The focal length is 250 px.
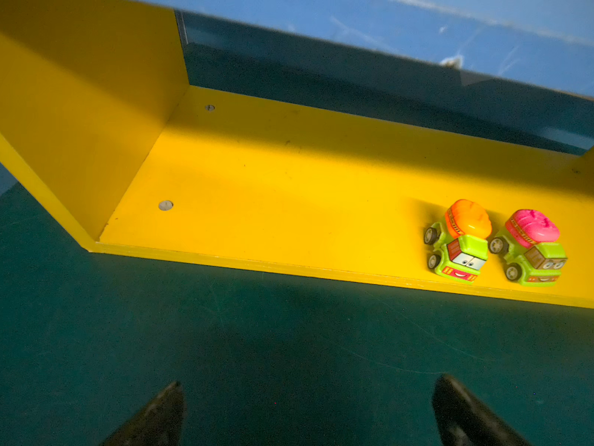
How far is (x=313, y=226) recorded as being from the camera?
18.7 cm

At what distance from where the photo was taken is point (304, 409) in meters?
0.13

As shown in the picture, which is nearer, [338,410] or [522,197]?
[338,410]

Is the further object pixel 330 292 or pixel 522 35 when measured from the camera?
pixel 330 292

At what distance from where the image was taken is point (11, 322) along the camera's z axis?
0.14m

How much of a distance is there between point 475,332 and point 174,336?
196mm

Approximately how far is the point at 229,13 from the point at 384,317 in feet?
0.54

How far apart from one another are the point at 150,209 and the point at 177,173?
0.04m

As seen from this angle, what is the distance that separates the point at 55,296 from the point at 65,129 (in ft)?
0.29

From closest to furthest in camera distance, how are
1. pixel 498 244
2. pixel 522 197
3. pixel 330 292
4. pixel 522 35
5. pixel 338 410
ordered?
pixel 522 35 < pixel 338 410 < pixel 330 292 < pixel 498 244 < pixel 522 197

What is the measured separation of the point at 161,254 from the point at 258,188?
0.268 ft

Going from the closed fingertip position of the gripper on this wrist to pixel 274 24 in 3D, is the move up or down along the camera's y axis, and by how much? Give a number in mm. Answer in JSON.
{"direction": "up", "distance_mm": 105}

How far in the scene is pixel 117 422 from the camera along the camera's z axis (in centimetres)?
11.7

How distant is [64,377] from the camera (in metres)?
0.13

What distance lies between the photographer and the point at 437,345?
0.16m

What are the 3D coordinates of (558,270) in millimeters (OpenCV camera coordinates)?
(183, 31, 165)

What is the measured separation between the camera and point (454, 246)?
0.16 meters

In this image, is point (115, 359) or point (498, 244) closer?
point (115, 359)

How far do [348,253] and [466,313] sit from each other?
95 millimetres

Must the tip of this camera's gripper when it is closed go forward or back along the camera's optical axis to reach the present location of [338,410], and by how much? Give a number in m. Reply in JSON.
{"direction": "forward", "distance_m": 0.038}

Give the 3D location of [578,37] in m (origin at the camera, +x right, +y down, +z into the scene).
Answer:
(0.076, -0.047, 0.068)

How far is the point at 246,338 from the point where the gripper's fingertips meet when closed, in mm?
65

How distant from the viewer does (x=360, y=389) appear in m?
0.14

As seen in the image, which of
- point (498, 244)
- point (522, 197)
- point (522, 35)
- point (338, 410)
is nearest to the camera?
point (522, 35)

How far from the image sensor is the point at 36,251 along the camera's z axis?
0.16 meters

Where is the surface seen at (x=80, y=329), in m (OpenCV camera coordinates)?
(-0.120, 0.055, 0.140)

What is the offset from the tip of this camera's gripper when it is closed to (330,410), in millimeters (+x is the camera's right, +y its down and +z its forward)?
(15, 39, 38)
